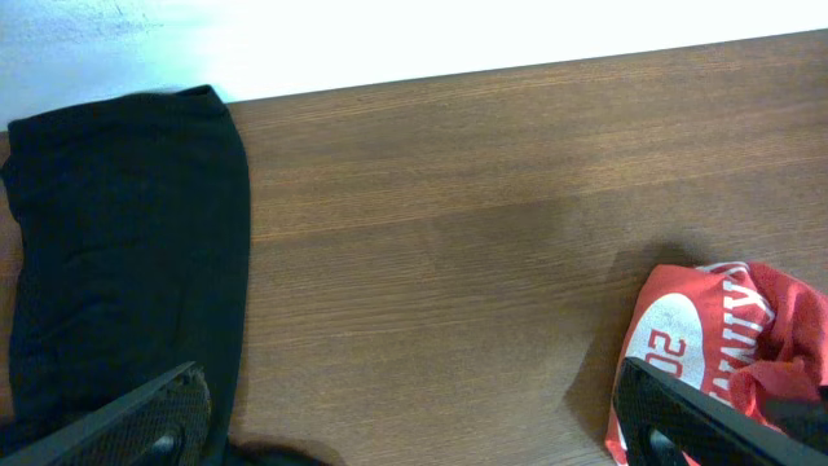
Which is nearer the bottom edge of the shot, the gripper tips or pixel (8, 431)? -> Pixel (8, 431).
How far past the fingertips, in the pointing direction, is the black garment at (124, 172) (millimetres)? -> 317 millimetres.
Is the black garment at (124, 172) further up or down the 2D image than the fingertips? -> Up.
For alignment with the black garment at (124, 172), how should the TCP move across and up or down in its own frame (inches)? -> Left: 11.1 inches, down: 2.1 inches.
